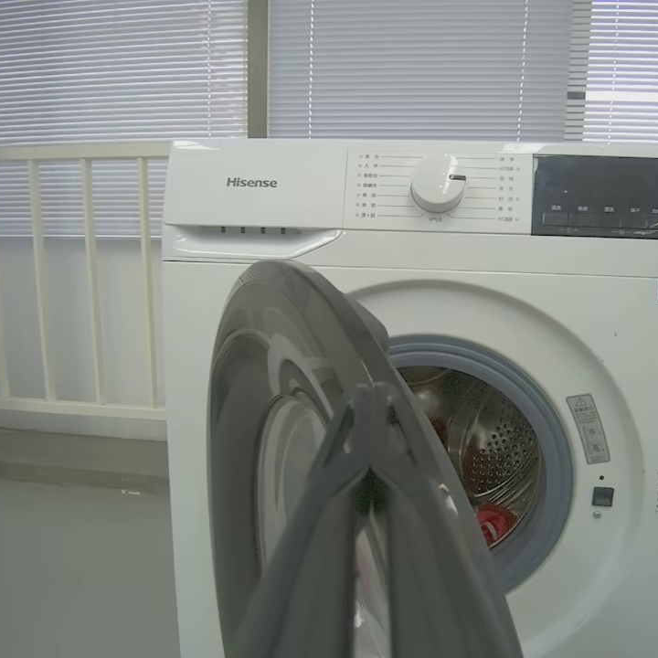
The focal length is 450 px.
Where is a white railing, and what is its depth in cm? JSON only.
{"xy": [98, 153], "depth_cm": 110.6}
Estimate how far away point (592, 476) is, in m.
0.486
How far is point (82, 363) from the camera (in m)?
1.275
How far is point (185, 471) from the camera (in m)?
0.500
